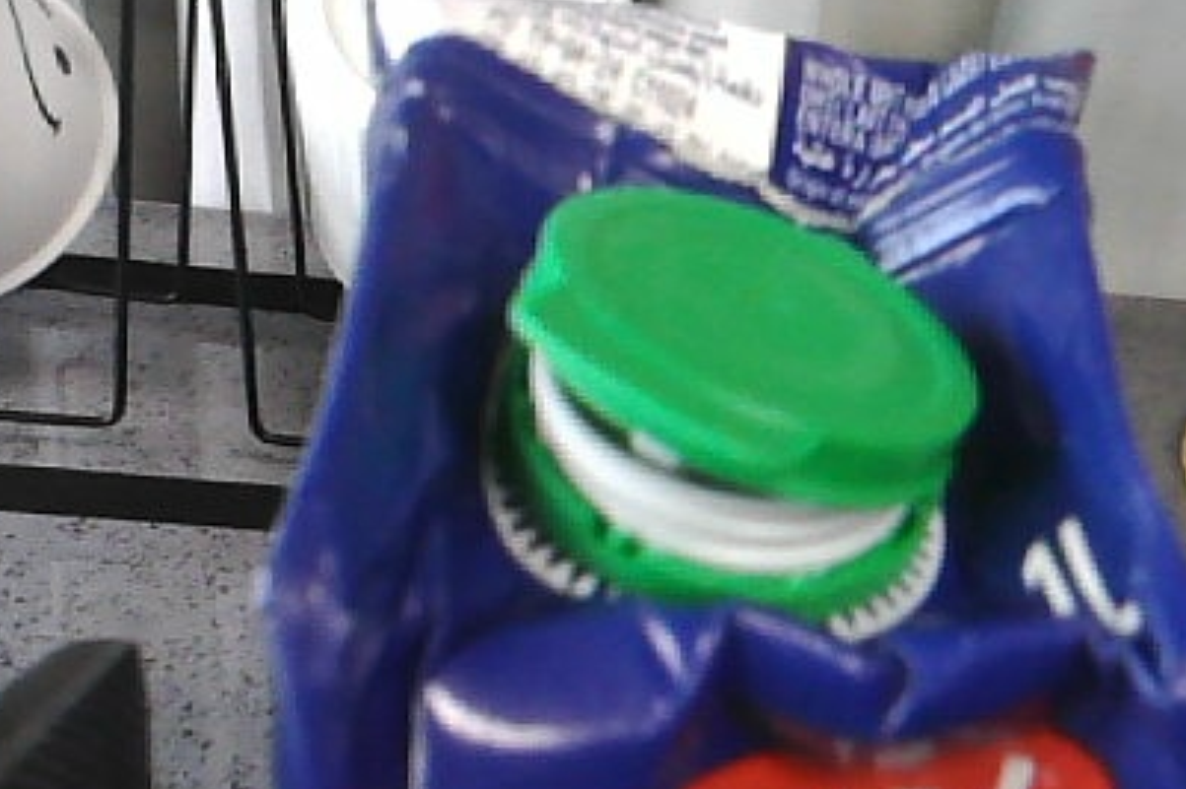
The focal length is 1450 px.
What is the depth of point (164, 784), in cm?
30.6
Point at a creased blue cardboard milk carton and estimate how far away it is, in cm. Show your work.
Pixel: (740, 737)
Endpoints: (273, 558), (1184, 558)
Size in the image = 1184 − 273 = 911 px
True size ≈ 4.8 cm
Distance from the camera = focal length × true size ÷ size in the image = 1450 × 4.8 ÷ 911 = 7.6 cm
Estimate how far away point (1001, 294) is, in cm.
9.1
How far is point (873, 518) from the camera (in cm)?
7.8
